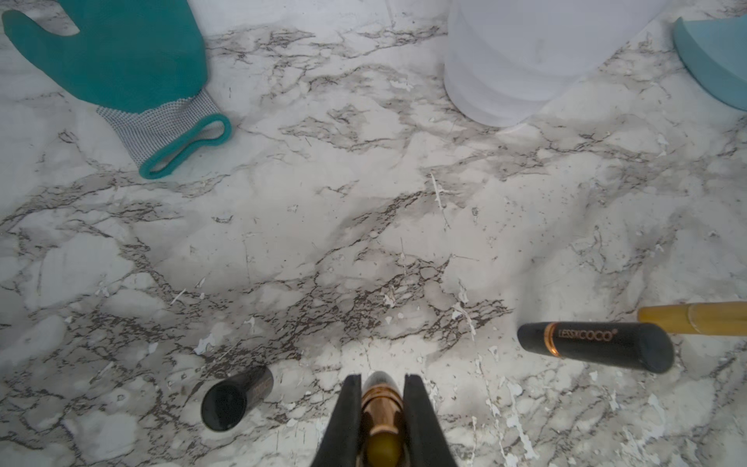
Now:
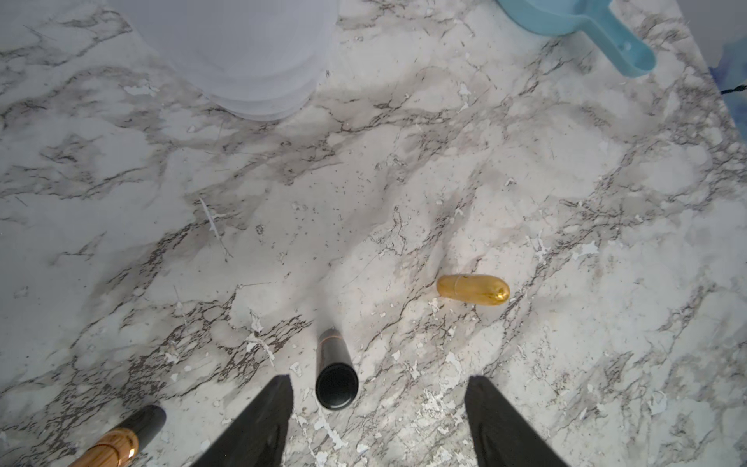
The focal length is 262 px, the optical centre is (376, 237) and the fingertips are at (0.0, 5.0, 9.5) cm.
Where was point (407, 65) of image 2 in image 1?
[609, 109]
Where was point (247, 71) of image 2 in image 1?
[555, 67]
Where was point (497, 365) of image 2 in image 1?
[708, 431]
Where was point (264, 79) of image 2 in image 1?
[553, 77]
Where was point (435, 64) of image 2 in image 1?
[634, 113]
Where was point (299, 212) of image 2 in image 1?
[509, 206]
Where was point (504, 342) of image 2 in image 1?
[716, 406]
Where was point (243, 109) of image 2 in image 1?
[496, 107]
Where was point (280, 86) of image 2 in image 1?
[550, 91]
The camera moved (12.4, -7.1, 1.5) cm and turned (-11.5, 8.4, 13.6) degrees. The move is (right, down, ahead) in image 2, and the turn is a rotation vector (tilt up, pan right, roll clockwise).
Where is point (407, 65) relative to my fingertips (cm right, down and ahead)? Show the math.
In image 1: (609, 109)
Lens distortion: small
Without the rotation = (609, 109) rotated by (11.5, -8.4, -13.6) degrees = (533, 4)
Disparity in x = 533 - 407 = 126 px
Pixels from centre = 533 - 376 = 157 px
Depth = (focal length * move right - pixels from centre * move ahead) / disparity = (262 * 12.4 - 157 * 1.5) / 126 = (3248.8 - 235.5) / 126 = 3013.3 / 126 = 23.9 cm
Right of the camera ≈ 2.8 cm
Down from the camera ≈ -14.7 cm
From the fingertips = (right, down, depth) - fingertips = (2.8, -14.7, 23.9) - (0.0, 5.0, 9.5) = (2.8, -19.7, 14.4) cm
Would the fingertips close on that exact spot? no
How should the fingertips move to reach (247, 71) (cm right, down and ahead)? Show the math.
In image 1: (555, 67)
Lens distortion: small
Without the rotation = (555, 67) rotated by (11.5, -8.4, -13.6) degrees = (476, -40)
Disparity in x = 476 - 247 = 229 px
Pixels from centre = 476 - 376 = 100 px
Depth = (focal length * move right - pixels from centre * move ahead) / disparity = (262 * 12.4 - 100 * 1.5) / 229 = (3248.8 - 150) / 229 = 3098.8 / 229 = 13.5 cm
Right of the camera ≈ -6.7 cm
Down from the camera ≈ -8.0 cm
From the fingertips = (right, down, depth) - fingertips = (-6.7, -8.0, 13.5) - (0.0, 5.0, 9.5) = (-6.7, -13.0, 4.0) cm
Would the fingertips close on that exact spot? no
